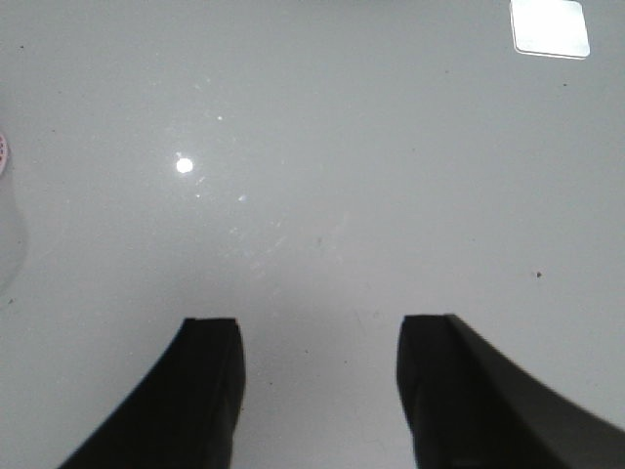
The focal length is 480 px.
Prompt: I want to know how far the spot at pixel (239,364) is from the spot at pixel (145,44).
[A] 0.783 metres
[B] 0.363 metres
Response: B

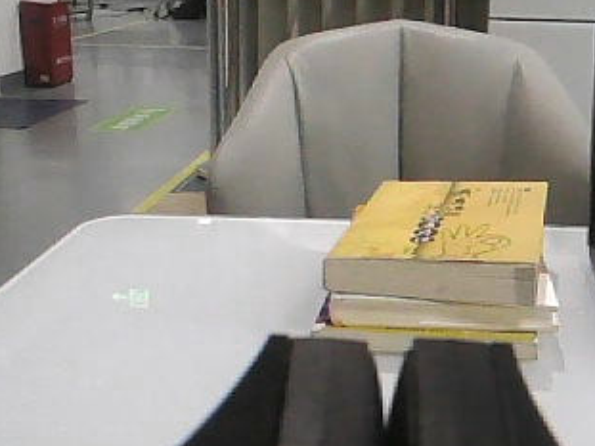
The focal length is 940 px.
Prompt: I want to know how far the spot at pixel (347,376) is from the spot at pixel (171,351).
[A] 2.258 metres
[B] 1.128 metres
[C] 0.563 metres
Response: C

